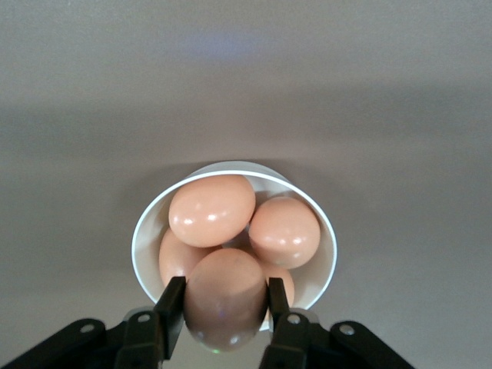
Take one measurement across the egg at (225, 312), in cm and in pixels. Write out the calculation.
Actual size ≈ 4.8 cm
Opposite edges: (225, 248), (225, 350)
Size in the image = 350 − 248 = 102 px
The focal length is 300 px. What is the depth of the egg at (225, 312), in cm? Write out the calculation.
Depth = focal length × actual size / size in the image = 300 × 4.8 / 102 = 14.1 cm
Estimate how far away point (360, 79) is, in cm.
17.3
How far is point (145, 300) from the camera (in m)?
0.25
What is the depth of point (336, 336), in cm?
10.4
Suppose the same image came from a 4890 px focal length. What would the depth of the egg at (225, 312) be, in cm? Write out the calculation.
Depth = focal length × actual size / size in the image = 4890 × 4.8 / 102 = 230.1 cm
